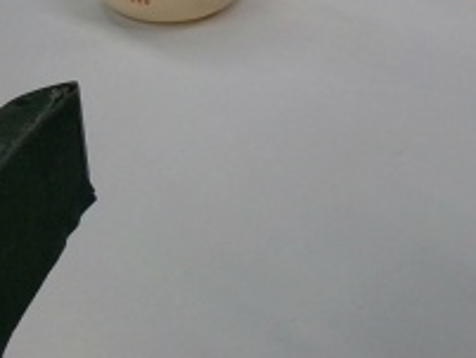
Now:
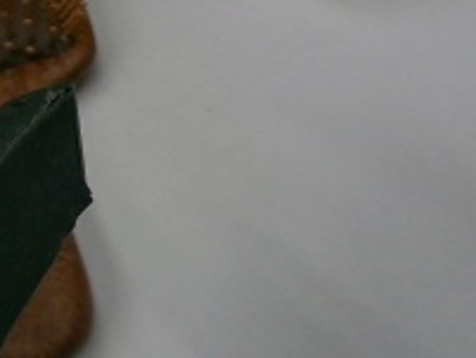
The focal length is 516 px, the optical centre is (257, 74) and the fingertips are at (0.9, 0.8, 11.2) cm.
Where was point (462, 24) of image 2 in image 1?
[284, 68]
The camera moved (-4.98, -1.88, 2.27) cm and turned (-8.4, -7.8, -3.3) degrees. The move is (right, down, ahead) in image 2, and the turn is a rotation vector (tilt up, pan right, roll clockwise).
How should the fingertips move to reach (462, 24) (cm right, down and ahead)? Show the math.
Match in image 1: (284, 68)
Lens distortion: small
Without the rotation = (284, 68) rotated by (8.4, 7.8, 3.3) degrees = (359, -5)
Disparity in x = 359 − 462 = -103 px
Pixels from centre = 359 − 257 = 102 px
Depth = (focal length × move right − pixels from centre × move ahead) ÷ disparity = (516 × (-4.98) − 102 × 2.27) ÷ (-103) = (-2569.68 − 231.54) ÷ (-103) = -2801.22 ÷ (-103) = 27.2 cm
Right of the camera = (x − centre x) × depth ÷ focal length = (462 − 257) × 27.2 ÷ 516 = 10.8 cm
Down from the camera = (y − centre y) × depth ÷ focal length = (24 − 74) × 27.2 ÷ 516 = -2.6 cm
From the fingertips = (right, down, depth) − fingertips = (10.8, -2.6, 27.2) − (0.9, 0.8, 11.2) = (9.9, -3.4, 16.0) cm
Between the fingers? no
